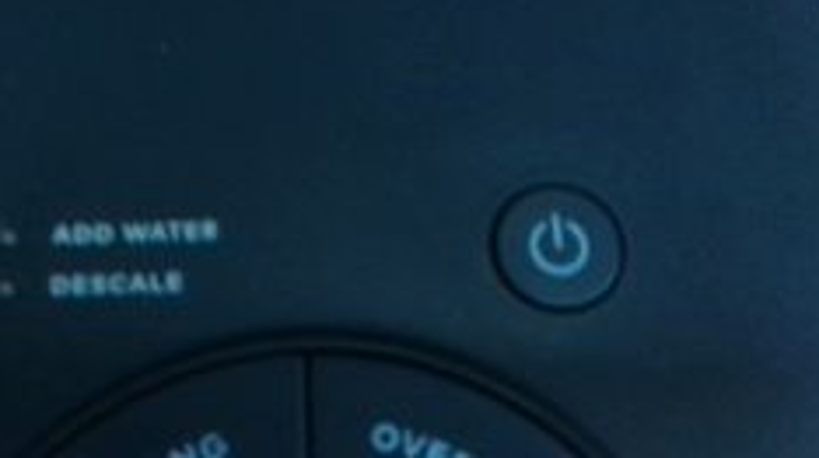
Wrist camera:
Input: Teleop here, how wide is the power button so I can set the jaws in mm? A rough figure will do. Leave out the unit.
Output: 11
